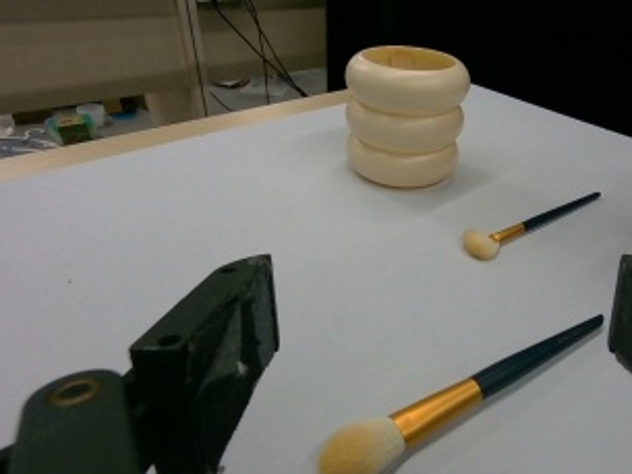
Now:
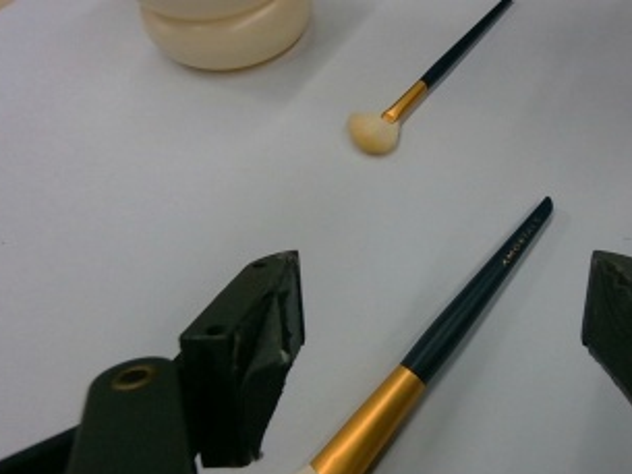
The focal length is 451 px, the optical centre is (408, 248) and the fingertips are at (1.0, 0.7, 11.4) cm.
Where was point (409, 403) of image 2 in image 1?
[468, 405]
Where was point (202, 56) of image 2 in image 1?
[374, 172]
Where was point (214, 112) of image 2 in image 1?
[371, 207]
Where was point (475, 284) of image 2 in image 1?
[534, 348]
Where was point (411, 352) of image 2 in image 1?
[478, 373]
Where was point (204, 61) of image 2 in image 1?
[374, 175]
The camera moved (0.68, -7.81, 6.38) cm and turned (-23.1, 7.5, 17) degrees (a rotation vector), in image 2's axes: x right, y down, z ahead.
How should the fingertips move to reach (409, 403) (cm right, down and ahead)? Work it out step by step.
Match in image 1: (468, 405)
Lens distortion: small
With the camera's turn undone = (468, 405) rotated by (23.1, -7.5, -17) degrees = (422, 205)
Shift in y = 205 - 403 = -198 px
Pixels from centre = 205 - 248 = -43 px
Depth = (focal length * move down - pixels from centre * move ahead) / shift = (451 * (-7.81) - (-43) * 6.38) / (-198) = (-3522.31 - (-274.34)) / (-198) = -3247.97 / (-198) = 16.4 cm
Right of the camera = (x - centre x) * depth / focal length = (409 - 408) * 16.4 / 451 = 0.0 cm
Down from the camera = (y - centre y) * depth / focal length = (403 - 248) * 16.4 / 451 = 5.6 cm
From the fingertips = (right, down, depth) - fingertips = (0.0, 5.6, 16.4) - (1.0, 0.7, 11.4) = (-1.0, 4.9, 5.0) cm
Is that point where the fingertips would close? no
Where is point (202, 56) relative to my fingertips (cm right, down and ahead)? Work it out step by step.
Match in image 1: (374, 172)
Lens distortion: small
With the camera's turn undone = (374, 172) rotated by (23.1, -7.5, -17) degrees = (247, -16)
Shift in y = -16 - 56 = -72 px
Pixels from centre = -16 - 248 = -264 px
Depth = (focal length * move down - pixels from centre * move ahead) / shift = (451 * (-7.81) - (-264) * 6.38) / (-72) = (-3522.31 - (-1684.32)) / (-72) = -1837.99 / (-72) = 25.5 cm
Right of the camera = (x - centre x) * depth / focal length = (202 - 408) * 25.5 / 451 = -11.6 cm
Down from the camera = (y - centre y) * depth / focal length = (56 - 248) * 25.5 / 451 = -10.9 cm
From the fingertips = (right, down, depth) - fingertips = (-11.6, -10.9, 25.5) - (1.0, 0.7, 11.4) = (-12.6, -11.6, 14.1) cm
Is that point where the fingertips would close? no
